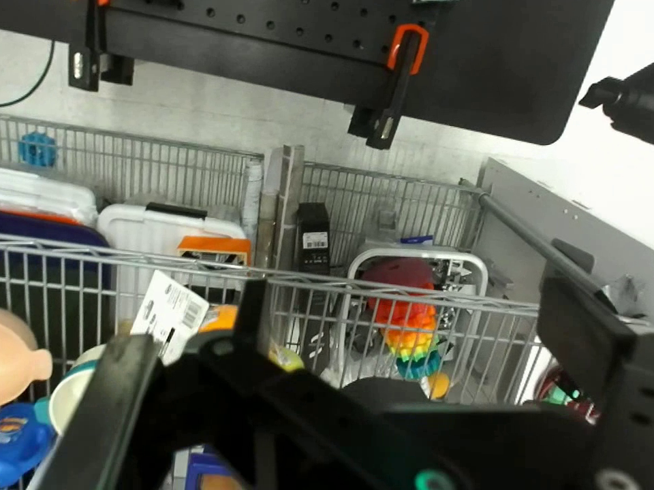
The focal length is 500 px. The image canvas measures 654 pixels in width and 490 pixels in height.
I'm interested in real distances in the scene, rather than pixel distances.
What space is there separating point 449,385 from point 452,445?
1088 millimetres

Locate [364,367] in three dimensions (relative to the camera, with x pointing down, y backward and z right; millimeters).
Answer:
(279, -1136, 84)

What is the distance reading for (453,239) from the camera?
49.49 inches

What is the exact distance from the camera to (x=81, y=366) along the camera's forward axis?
0.552m

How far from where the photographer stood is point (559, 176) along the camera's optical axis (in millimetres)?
1067

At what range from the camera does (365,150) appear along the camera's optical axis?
4.052 ft

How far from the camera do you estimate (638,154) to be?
1.243 m

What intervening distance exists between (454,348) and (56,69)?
1.109 m

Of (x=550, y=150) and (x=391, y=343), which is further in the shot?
(x=550, y=150)

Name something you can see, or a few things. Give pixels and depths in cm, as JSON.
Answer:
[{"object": "blue detergent bottle", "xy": [14, 435], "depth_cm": 55.9}, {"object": "black perforated tabletop", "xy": [263, 41], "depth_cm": 43.1}, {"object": "white-rimmed bin", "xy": [484, 279], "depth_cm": 109.0}]

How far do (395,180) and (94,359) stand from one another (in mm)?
799

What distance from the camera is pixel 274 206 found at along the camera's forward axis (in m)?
1.138

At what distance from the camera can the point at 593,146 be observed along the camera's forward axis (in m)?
1.218

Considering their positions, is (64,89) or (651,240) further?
(64,89)

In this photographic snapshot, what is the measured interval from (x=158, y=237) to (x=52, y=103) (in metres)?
0.476

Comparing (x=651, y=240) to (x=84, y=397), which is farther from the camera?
(x=651, y=240)

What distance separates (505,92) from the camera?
0.463m

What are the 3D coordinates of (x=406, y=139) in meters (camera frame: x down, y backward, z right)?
(-0.260, -1.230, 0.194)
